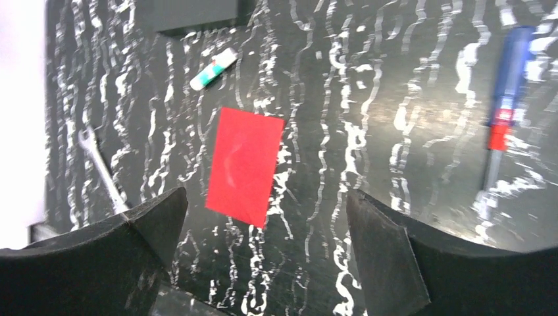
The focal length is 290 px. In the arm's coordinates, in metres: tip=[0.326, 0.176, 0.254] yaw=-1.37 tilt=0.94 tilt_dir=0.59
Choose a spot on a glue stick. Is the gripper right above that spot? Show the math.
Glue stick: at (227, 57)
Spot straight below the gripper: (357, 168)
Gap right in the picture: about -0.181 m
Gap up in the picture: about 0.159 m
Picture right, in the arm's axes = (cos(yaw), sin(yaw)) = (cos(-1.37), sin(-1.37)) = (0.199, -0.980)
Picture up, in the arm's axes = (-sin(yaw), cos(yaw)) = (0.980, 0.199)
Move = gap right * picture right + gap up * picture up = -0.181 * (0.199, -0.980) + 0.159 * (0.980, 0.199) = (0.120, 0.209) m
Target = tip + move = (0.326, 0.176) + (0.120, 0.209) = (0.446, 0.385) m
Length of the move = sqrt(0.120^2 + 0.209^2) = 0.241 m
Lined up (within 0.02 m)? 0.241 >= 0.02, so no
